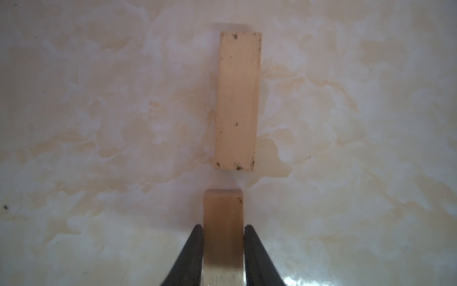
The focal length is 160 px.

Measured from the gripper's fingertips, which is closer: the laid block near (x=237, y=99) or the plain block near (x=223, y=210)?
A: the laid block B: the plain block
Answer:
B
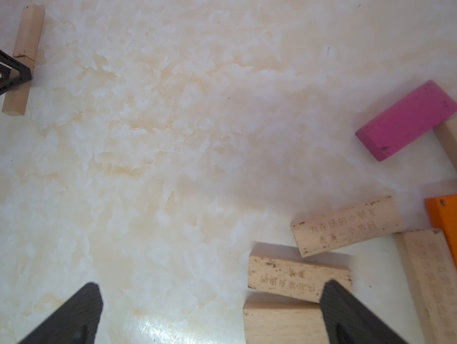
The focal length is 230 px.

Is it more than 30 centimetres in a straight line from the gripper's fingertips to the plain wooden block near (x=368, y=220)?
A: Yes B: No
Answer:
B
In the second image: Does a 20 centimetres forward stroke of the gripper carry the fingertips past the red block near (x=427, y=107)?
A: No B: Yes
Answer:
B
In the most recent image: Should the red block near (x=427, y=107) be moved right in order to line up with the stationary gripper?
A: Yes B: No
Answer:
B
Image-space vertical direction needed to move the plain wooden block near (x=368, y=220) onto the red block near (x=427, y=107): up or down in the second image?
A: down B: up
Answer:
B
